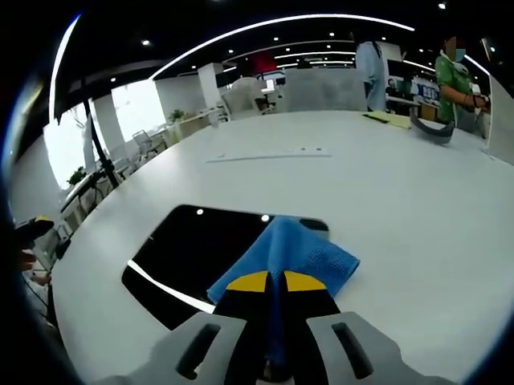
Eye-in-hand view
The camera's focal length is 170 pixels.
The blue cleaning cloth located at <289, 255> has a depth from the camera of 0.12 m.
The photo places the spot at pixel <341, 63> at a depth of 4.33 m.
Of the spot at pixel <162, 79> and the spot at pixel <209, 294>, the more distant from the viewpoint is the spot at pixel <162, 79>.
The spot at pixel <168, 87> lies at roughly 3.94 m from the camera.
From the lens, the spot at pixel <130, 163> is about 3.23 m away.
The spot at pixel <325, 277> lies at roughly 0.10 m from the camera.
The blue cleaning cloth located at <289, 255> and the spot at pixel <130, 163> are 4.75 m apart.
